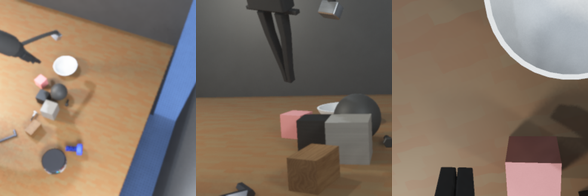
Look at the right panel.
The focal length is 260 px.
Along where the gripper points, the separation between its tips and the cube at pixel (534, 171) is 23 mm.
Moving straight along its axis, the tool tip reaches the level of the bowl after 88 mm.
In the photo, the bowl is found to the right of the gripper.
